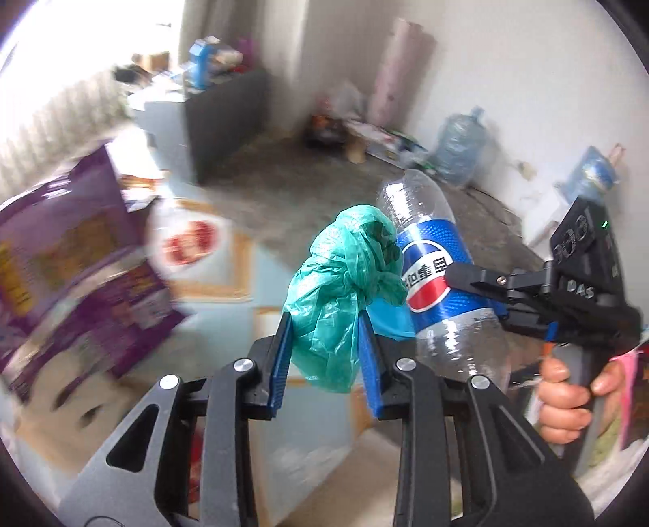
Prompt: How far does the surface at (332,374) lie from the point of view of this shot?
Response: Depth: 0.112 m.

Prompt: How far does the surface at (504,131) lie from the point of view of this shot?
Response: Depth: 1.047 m.

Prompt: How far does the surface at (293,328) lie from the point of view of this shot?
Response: Depth: 0.111 m.

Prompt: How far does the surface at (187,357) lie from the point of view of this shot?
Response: Depth: 0.173 m.

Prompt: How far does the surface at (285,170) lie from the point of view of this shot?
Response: Depth: 1.086 m.

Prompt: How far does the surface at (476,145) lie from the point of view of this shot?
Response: Depth: 1.081 m.

